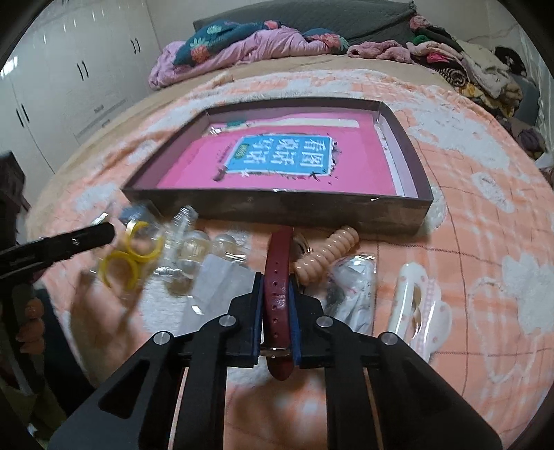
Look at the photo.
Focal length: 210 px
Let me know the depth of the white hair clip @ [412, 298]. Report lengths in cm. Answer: 10.1 centimeters
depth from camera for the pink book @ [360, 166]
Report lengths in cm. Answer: 20.9 centimeters
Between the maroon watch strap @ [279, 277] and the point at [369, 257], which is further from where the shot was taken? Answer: the point at [369, 257]
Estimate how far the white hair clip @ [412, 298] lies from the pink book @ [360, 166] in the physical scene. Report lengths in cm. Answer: 15.2 centimeters
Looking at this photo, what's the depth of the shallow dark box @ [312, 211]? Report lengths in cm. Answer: 15.4 centimeters
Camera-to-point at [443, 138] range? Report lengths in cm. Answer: 23.4 centimeters
